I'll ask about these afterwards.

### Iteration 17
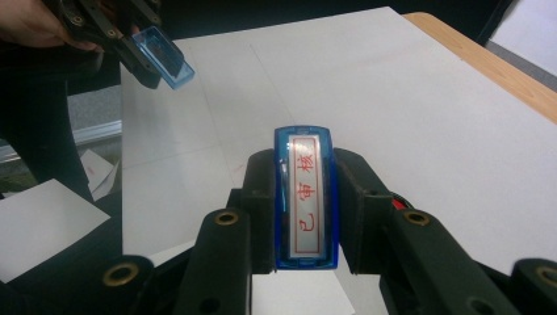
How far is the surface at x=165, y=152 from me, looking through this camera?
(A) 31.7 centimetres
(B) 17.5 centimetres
(A)
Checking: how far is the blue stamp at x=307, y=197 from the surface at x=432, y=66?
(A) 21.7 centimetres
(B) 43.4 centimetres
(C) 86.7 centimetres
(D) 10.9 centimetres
(B)
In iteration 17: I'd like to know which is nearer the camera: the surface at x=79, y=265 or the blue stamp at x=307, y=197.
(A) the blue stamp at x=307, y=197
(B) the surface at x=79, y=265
(A)

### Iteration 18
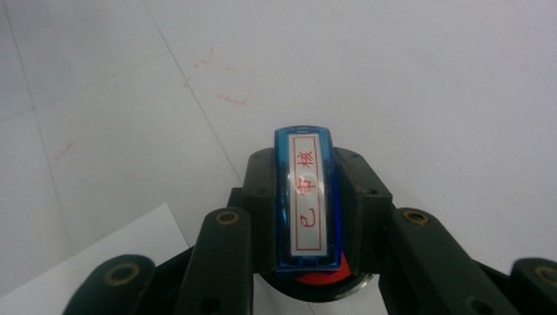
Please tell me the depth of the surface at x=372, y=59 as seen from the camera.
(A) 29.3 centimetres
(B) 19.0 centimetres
(B)

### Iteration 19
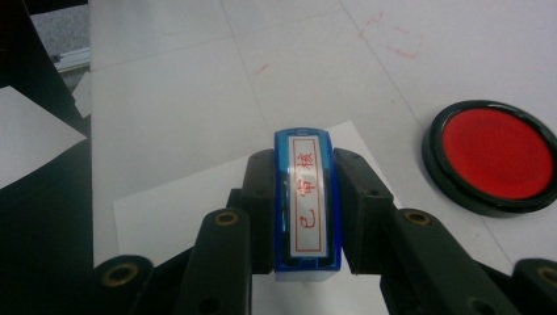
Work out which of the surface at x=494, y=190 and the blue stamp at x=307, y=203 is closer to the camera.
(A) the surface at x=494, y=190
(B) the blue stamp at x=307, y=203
(B)
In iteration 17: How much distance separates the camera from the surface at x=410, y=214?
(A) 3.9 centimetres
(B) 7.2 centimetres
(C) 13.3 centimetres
(B)
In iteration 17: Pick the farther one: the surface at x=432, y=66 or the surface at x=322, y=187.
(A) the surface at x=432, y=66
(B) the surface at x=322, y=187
(A)
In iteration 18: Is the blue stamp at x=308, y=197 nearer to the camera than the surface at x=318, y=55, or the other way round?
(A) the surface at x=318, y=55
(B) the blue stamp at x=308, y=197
(B)
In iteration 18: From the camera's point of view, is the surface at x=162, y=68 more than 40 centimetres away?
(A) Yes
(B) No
(B)
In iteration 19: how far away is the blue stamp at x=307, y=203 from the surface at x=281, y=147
2.0 centimetres
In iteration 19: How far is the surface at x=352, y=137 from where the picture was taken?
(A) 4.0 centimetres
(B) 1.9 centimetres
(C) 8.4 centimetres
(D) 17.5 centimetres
(D)
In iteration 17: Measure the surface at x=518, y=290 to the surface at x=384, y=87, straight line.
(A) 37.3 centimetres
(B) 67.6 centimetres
(A)
